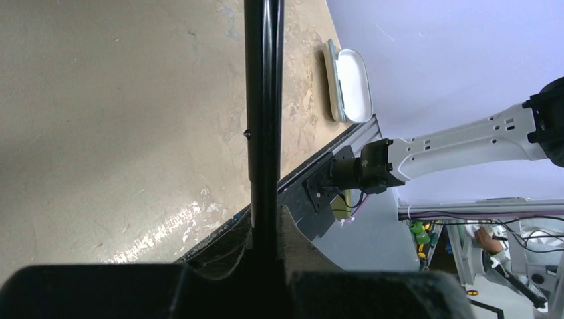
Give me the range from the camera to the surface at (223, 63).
The camera is 43.2 cm from the surface at (223, 63).
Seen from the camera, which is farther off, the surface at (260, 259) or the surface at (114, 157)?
The surface at (114, 157) is further.
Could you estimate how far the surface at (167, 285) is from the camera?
Its depth is about 3.2 cm.
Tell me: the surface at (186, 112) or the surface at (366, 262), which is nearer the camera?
The surface at (186, 112) is closer to the camera.
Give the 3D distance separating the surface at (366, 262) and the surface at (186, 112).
Best guess: 52.9 cm.
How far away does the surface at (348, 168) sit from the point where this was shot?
55.6 cm or so.
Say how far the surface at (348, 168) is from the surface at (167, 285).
The distance is about 54.0 cm.
